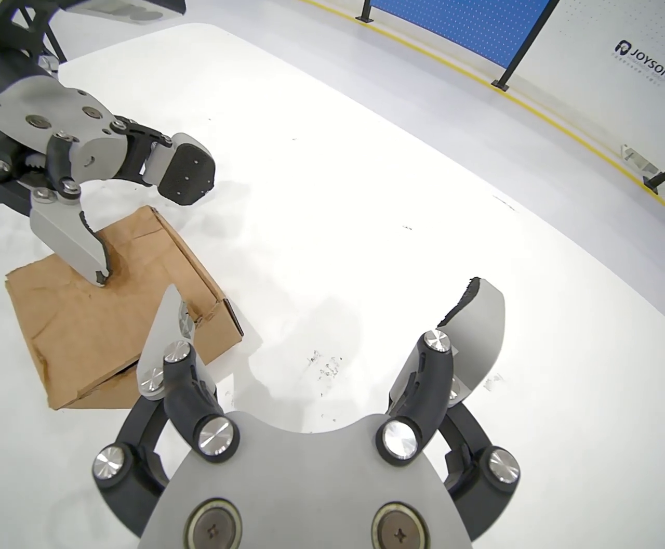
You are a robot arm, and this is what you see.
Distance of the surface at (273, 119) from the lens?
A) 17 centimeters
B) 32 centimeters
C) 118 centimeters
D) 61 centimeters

B

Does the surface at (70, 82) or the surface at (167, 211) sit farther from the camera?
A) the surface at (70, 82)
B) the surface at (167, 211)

A

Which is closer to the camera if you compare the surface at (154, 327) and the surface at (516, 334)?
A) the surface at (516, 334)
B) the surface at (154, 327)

B

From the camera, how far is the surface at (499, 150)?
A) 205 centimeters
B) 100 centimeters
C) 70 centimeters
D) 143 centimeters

D

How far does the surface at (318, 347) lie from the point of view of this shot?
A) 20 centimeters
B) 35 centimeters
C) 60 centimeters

A

